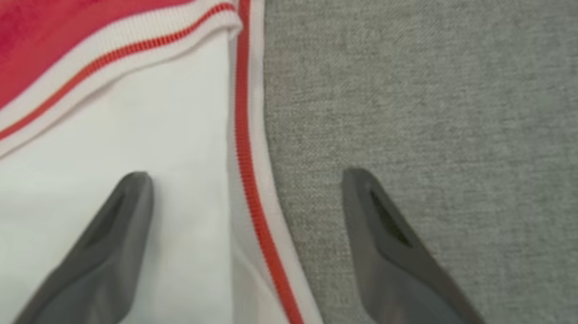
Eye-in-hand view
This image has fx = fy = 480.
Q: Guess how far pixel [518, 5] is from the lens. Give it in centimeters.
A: Somewhere near 14.1cm.
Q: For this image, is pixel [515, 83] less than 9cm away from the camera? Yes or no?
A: No.
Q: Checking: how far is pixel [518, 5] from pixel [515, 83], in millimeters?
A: About 24mm apart.
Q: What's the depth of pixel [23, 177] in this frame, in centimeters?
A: I'd estimate 12.1cm.
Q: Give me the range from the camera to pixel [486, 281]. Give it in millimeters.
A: Roughly 122mm.
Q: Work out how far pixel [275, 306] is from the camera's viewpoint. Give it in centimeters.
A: I'd say 11.6cm.
